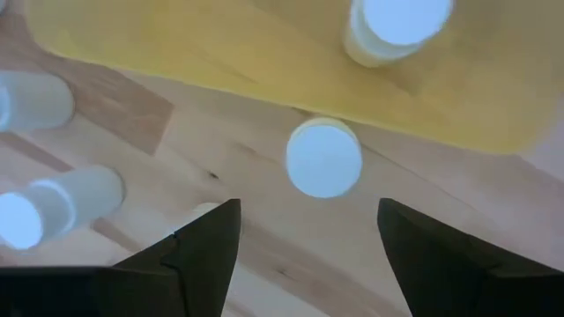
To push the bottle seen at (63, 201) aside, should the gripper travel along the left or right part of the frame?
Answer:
left
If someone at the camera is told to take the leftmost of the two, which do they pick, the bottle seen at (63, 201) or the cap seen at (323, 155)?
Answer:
the bottle
